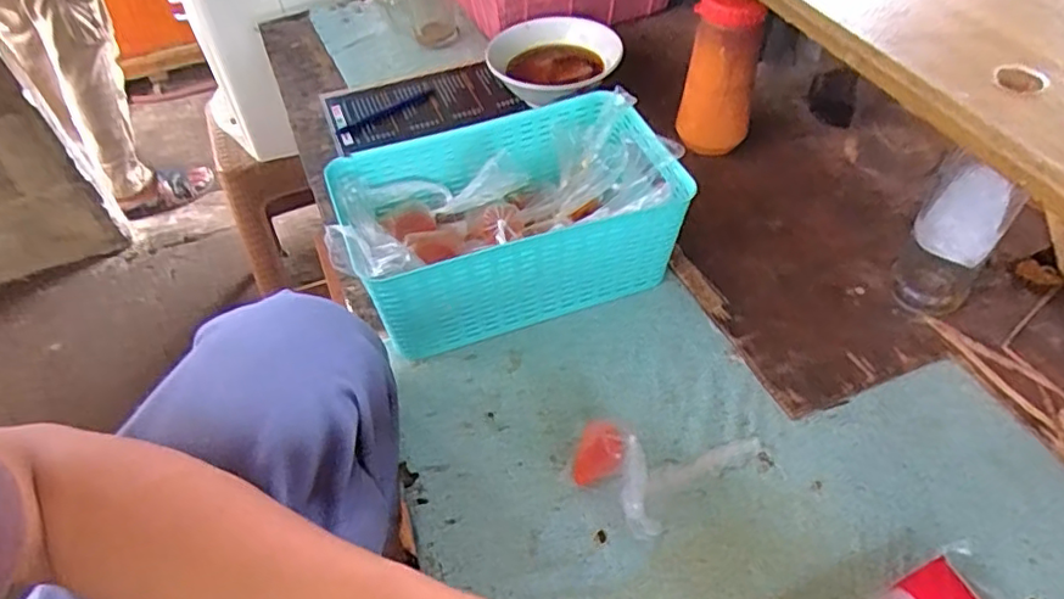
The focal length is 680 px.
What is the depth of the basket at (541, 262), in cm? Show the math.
Edge pixels: (351, 269), (684, 168)
Actual size ≈ 31.4 cm
Apparent size = √((684 − 351)² + (269 − 168)²) = 348 px
Distance from the camera = focal length × actual size ÷ apparent size = 680 × 31.4 ÷ 348 = 61.4 cm
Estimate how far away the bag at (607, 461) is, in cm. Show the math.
Edge pixels: (573, 456), (661, 529)
Actual size ≈ 8.1 cm
Apparent size = √((661 − 573)² + (529 − 456)²) = 114 px
Distance from the camera = focal length × actual size ÷ apparent size = 680 × 8.1 ÷ 114 = 48.3 cm
